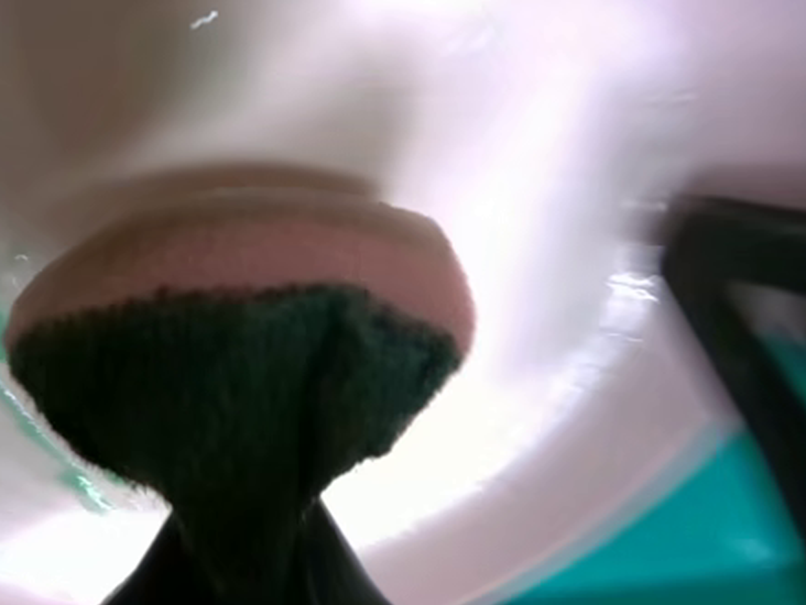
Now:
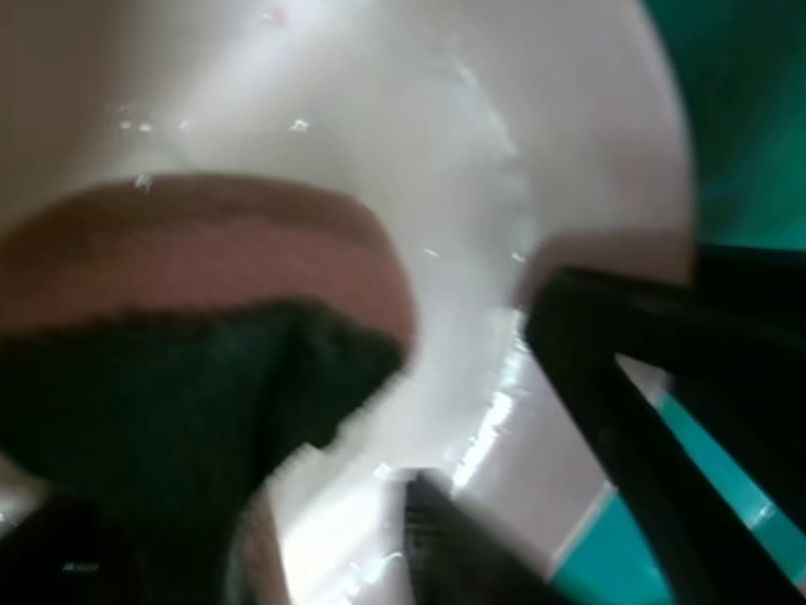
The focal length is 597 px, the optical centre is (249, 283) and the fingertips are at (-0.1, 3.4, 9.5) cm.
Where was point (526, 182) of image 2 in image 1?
[692, 114]
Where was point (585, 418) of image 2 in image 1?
[713, 348]
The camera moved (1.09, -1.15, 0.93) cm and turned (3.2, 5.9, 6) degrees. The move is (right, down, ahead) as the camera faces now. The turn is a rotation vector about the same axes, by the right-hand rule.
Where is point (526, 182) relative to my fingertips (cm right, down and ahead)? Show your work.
Same point in image 1: (692, 114)
Lens distortion: small
Without the rotation = (692, 114) rotated by (-3.2, -5.9, -6) degrees = (581, 121)
Parallax in y = 121 - 182 = -61 px
Pixels from centre = 121 - 283 = -162 px
Depth = (focal length * move down - pixels from centre * move ahead) / parallax = (597 * (-1.15) - (-162) * 0.93) / (-61) = (-686.55 - (-150.66)) / (-61) = -535.89 / (-61) = 8.8 cm
Right of the camera = (x - centre x) * depth / focal length = (526 - 249) * 8.8 / 597 = 4.1 cm
Down from the camera = (y - centre y) * depth / focal length = (182 - 283) * 8.8 / 597 = -1.5 cm
From the fingertips = (right, down, depth) - fingertips = (4.1, -1.5, 8.8) - (-0.1, 3.4, 9.5) = (4.2, -4.9, -0.7) cm
If I closed now, would that point be between the fingertips? no
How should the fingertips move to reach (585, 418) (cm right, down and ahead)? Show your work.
Same point in image 1: (713, 348)
Lens distortion: small
Without the rotation = (713, 348) rotated by (-3.2, -5.9, -6) degrees = (629, 333)
Parallax in y = 333 - 418 = -85 px
Pixels from centre = 333 - 283 = 50 px
Depth = (focal length * move down - pixels from centre * move ahead) / parallax = (597 * (-1.15) - 50 * 0.93) / (-85) = (-686.55 - 46.5) / (-85) = -733.05 / (-85) = 8.6 cm
Right of the camera = (x - centre x) * depth / focal length = (585 - 249) * 8.6 / 597 = 4.8 cm
Down from the camera = (y - centre y) * depth / focal length = (418 - 283) * 8.6 / 597 = 1.9 cm
From the fingertips = (right, down, depth) - fingertips = (4.8, 1.9, 8.6) - (-0.1, 3.4, 9.5) = (4.9, -1.5, -0.9) cm
If I closed now, would that point be between the fingertips? maybe
